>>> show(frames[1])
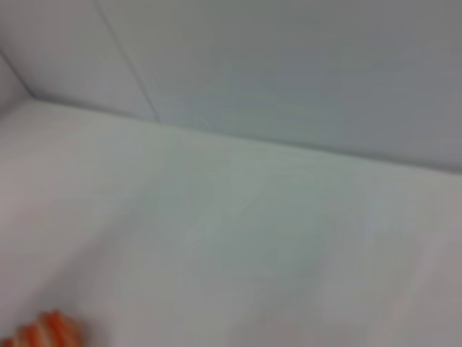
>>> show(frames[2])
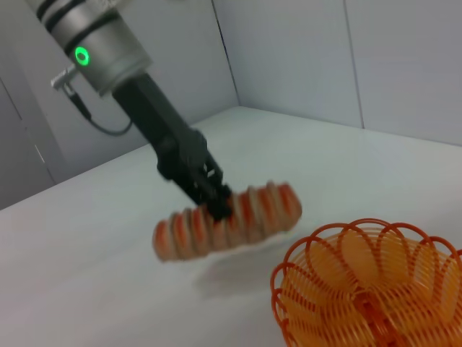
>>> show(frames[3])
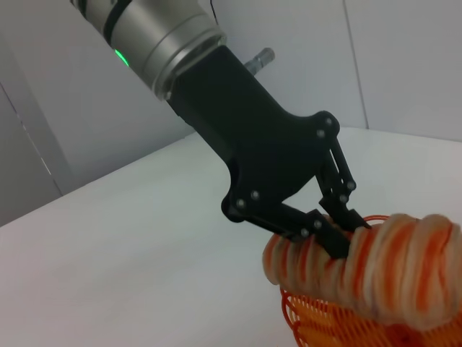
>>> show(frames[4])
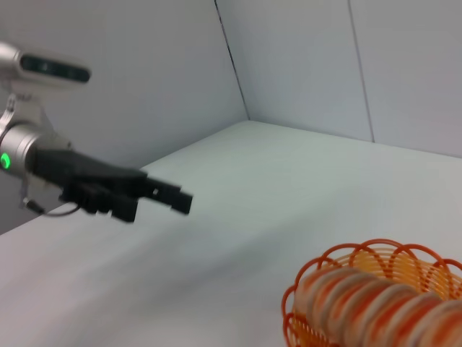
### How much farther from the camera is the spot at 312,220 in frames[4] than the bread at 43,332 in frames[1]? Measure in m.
0.147 meters

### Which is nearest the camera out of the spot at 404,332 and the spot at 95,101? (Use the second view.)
the spot at 404,332

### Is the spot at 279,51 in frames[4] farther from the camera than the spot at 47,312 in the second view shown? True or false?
true

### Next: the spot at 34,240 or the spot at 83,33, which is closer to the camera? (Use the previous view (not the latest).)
the spot at 34,240

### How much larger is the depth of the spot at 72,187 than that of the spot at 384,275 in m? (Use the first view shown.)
0.257 meters

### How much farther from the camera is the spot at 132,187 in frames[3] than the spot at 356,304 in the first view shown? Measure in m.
0.462 meters

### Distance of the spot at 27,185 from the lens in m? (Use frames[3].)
1.044 meters

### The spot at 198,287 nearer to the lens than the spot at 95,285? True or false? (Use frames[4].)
true

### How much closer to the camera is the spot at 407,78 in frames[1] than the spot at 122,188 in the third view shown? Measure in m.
0.459 meters

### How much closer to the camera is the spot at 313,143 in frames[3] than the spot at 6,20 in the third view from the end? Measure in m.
0.565 meters

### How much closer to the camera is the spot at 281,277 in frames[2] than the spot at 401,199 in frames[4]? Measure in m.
0.089 meters

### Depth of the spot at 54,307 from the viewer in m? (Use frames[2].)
0.483 meters

